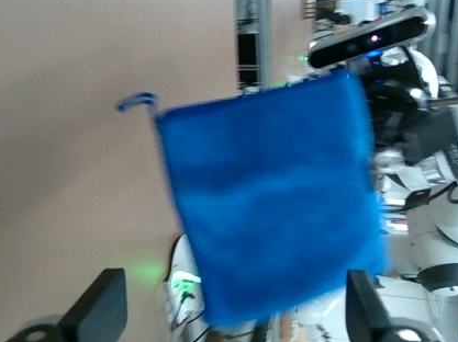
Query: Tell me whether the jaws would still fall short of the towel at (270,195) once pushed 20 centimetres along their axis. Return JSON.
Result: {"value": false}
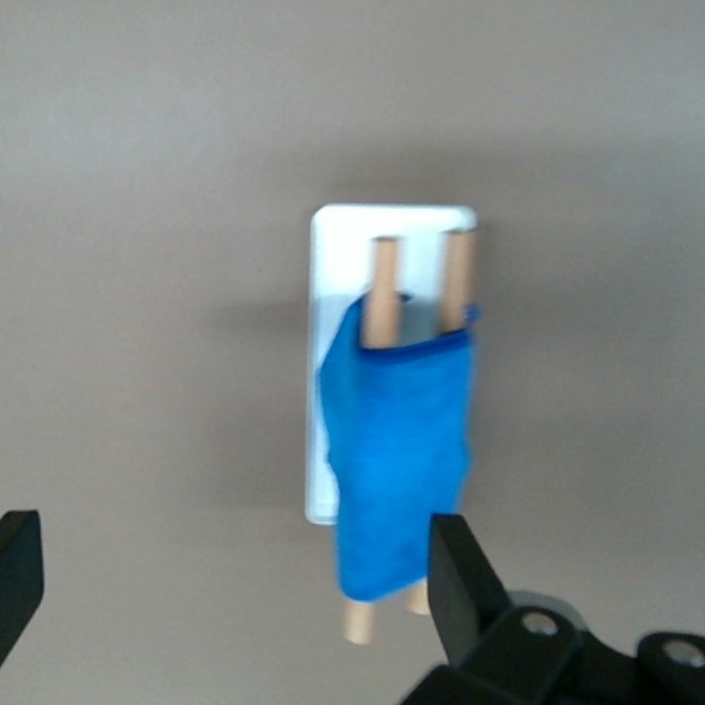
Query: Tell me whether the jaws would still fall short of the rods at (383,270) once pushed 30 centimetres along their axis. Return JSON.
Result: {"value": false}
